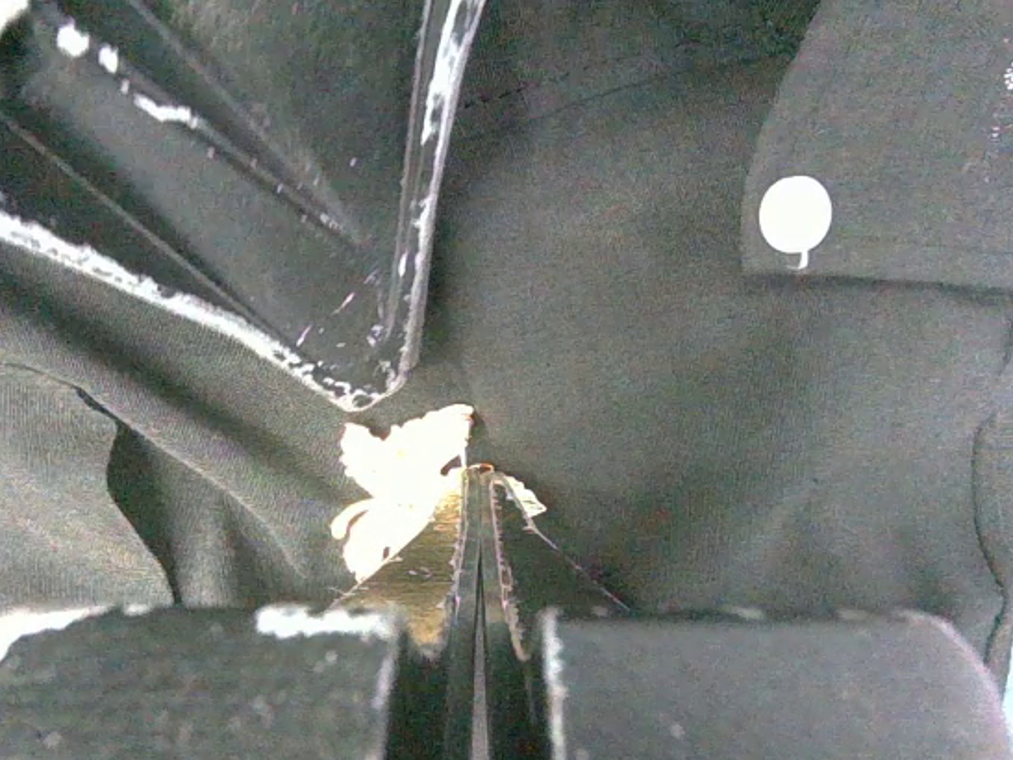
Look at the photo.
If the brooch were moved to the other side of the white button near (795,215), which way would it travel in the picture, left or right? right
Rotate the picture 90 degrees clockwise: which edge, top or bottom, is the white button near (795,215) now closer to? bottom
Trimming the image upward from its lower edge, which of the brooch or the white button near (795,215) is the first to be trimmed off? the brooch
